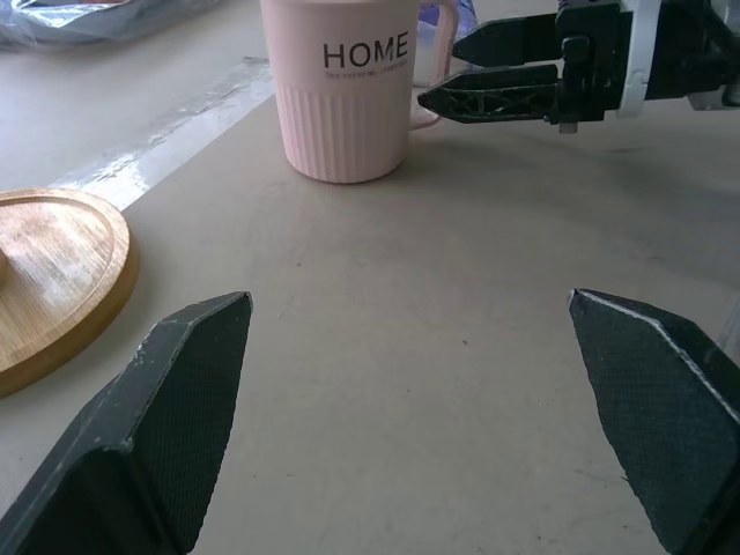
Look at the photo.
how far away is the surface at x=453, y=266 from the camera in this shot
[cm] A rough figure will do. Number only.
22

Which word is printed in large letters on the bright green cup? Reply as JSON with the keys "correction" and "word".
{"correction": "The cup is pink, not bright green", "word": "HOME"}

Could you figure out which of the surface at x=274, y=516 and the surface at x=359, y=312 is farther away?
surface at x=359, y=312

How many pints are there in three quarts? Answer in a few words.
Six pints

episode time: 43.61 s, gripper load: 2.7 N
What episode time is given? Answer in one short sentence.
The episode time is 43.61 s.

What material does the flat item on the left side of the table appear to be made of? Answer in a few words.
Light-coloured wood

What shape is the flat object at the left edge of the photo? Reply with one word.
Round

